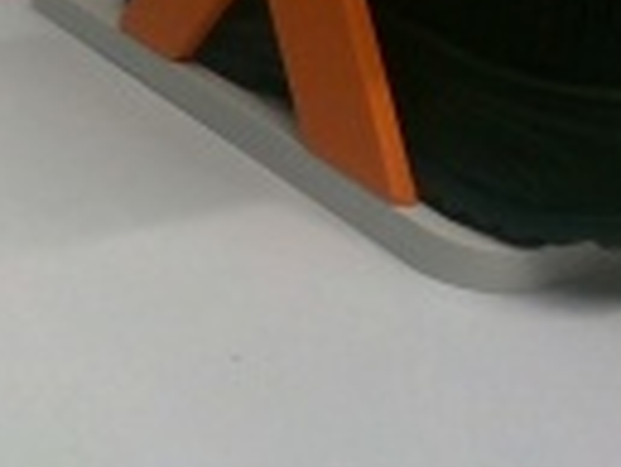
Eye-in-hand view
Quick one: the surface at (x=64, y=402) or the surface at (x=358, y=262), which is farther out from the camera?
the surface at (x=358, y=262)
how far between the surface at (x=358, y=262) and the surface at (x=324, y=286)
1.6cm
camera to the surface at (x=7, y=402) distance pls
20.1cm
